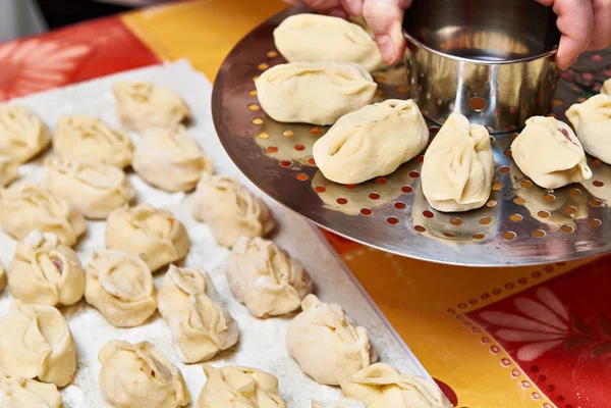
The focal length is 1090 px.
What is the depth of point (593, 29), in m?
0.621
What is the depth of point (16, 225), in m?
0.733
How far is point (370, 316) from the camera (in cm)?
67.6
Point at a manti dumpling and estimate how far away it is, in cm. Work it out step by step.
Pixel: (314, 91)
Opposite edges: (257, 95), (377, 87)
Apparent size = √((377 − 257)² + (95 − 87)²) = 120 px
Actual size ≈ 7.3 cm
Distance = focal length × actual size / apparent size = 1090 × 7.3 / 120 = 66.3 cm
